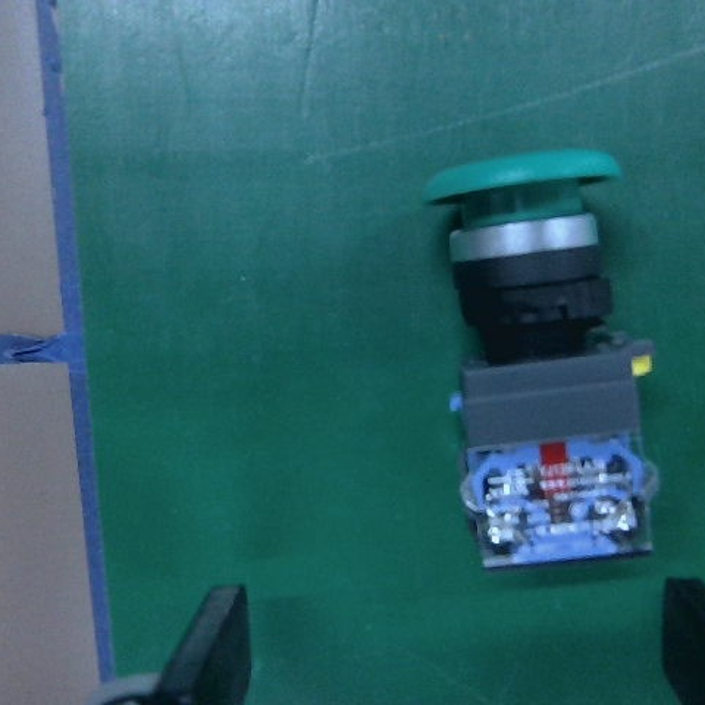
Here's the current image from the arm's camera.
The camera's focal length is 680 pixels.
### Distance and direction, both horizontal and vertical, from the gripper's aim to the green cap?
Right: 1.1 cm, up: 9.2 cm.

